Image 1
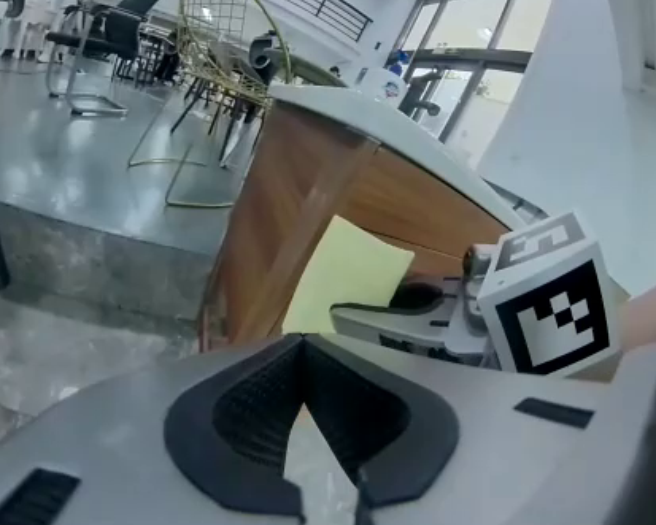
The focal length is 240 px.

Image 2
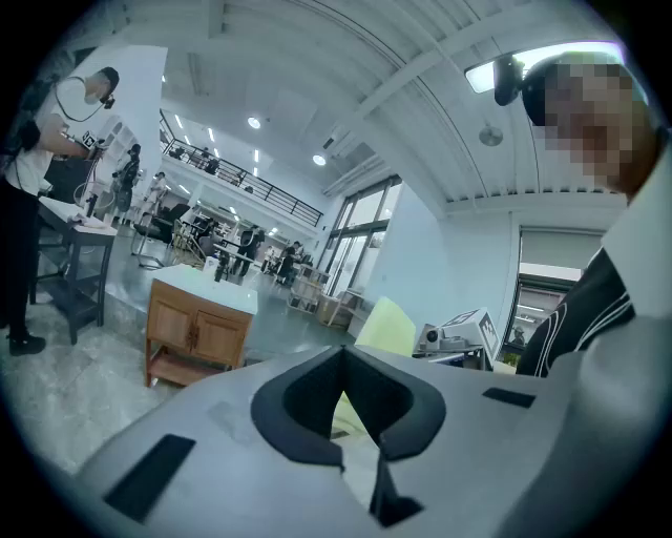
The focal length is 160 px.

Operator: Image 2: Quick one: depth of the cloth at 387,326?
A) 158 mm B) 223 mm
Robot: A) 158 mm
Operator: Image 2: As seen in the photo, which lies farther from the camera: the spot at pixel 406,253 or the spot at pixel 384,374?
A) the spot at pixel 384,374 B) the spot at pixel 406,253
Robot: B) the spot at pixel 406,253
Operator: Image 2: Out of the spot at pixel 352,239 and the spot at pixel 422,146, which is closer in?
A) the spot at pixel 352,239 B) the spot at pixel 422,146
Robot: B) the spot at pixel 422,146
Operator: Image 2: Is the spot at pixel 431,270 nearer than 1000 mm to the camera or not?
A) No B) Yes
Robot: A) No
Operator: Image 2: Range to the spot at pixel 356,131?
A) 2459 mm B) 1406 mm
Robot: B) 1406 mm
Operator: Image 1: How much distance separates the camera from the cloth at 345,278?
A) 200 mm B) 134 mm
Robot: A) 200 mm
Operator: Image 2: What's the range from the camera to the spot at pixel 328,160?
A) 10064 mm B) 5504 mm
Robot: B) 5504 mm
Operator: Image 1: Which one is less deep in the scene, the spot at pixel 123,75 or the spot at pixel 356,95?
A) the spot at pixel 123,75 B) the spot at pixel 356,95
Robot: B) the spot at pixel 356,95
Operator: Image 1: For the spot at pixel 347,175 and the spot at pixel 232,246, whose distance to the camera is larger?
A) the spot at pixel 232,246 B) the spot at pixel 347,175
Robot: A) the spot at pixel 232,246
